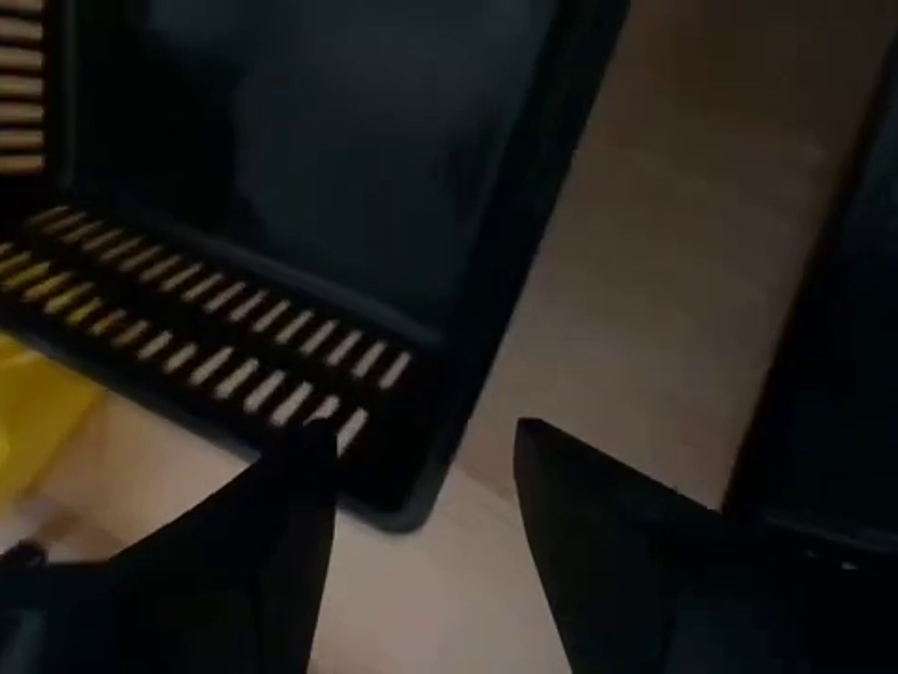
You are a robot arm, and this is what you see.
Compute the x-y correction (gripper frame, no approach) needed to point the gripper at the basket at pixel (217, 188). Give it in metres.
0.055 m left and 0.039 m up.
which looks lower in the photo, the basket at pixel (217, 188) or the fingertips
The fingertips.
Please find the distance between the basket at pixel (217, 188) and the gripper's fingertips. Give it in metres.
About 0.097 m.
